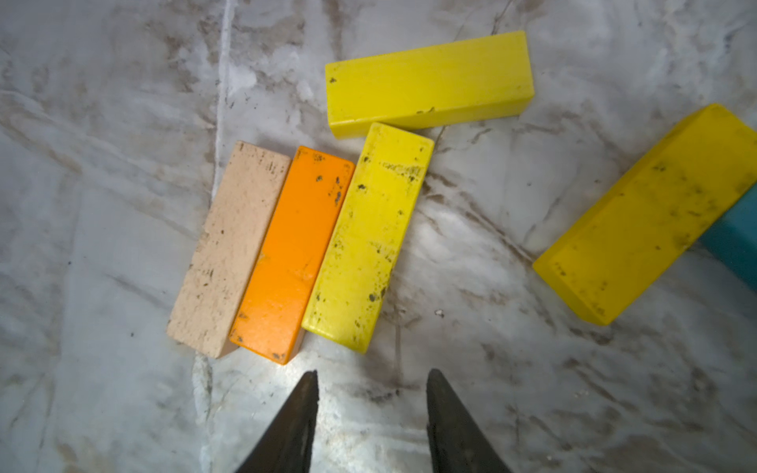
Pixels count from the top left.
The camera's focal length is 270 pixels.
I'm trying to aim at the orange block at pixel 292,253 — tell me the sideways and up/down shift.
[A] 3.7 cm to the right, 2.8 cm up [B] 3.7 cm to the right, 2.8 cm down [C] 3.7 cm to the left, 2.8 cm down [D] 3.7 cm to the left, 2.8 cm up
[D]
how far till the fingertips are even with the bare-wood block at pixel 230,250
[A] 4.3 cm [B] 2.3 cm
[A]
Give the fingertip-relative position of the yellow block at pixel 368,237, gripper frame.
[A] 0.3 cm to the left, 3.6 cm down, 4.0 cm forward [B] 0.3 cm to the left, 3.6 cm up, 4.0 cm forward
[B]
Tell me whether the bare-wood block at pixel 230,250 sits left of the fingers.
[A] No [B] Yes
[B]
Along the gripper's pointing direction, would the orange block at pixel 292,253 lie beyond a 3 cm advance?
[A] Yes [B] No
[A]
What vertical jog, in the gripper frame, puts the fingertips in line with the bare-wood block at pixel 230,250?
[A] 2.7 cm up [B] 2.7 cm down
[A]
